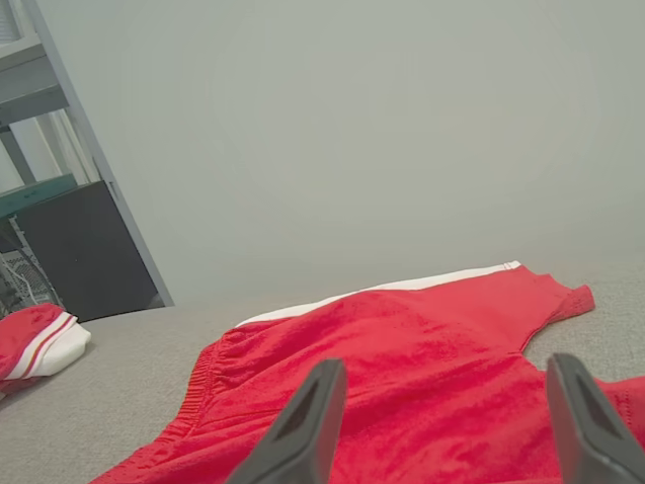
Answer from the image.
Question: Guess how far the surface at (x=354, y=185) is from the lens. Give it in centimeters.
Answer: around 82.8 cm

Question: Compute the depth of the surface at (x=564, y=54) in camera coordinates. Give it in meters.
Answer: around 0.654 m

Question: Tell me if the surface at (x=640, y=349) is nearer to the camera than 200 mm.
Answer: no

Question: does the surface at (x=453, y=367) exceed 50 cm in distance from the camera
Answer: no

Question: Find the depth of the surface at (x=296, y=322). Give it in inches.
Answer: around 15.6 in

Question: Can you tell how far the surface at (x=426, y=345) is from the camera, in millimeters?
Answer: around 340 mm

